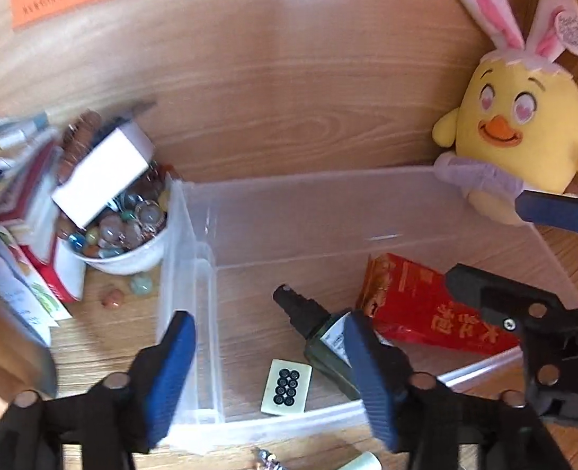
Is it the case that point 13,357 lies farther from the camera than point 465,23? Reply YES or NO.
NO

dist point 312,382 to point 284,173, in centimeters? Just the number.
21.0

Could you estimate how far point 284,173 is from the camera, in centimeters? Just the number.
33.2

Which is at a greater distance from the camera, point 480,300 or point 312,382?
point 312,382

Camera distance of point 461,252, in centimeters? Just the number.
27.6

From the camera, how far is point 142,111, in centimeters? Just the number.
24.2

